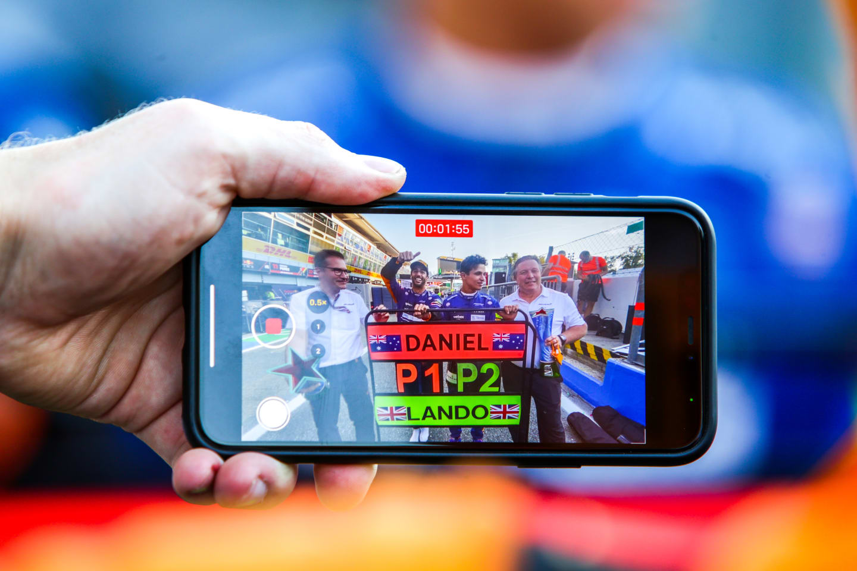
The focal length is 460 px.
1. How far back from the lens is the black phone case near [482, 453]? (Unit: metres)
0.130
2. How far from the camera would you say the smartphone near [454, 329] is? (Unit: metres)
0.133
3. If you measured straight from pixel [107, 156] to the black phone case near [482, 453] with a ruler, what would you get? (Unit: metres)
0.128
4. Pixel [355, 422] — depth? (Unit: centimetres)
13.2
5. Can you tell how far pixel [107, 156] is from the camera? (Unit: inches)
4.7
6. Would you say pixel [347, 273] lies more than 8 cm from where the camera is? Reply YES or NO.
YES
